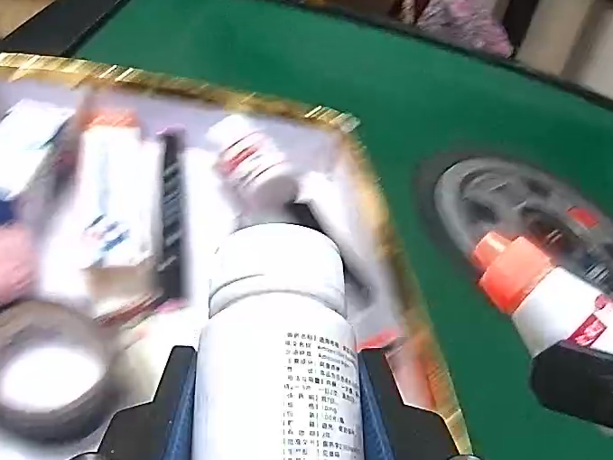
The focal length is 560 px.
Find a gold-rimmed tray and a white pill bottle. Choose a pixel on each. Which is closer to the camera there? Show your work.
Gold-rimmed tray: pixel (65, 69), depth ~ 30.8 cm
White pill bottle: pixel (277, 367), depth ~ 9.8 cm
Depths: 9.8 < 30.8
Answer: white pill bottle
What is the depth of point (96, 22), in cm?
47.9
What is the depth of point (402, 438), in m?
0.088
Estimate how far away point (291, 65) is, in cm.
51.1
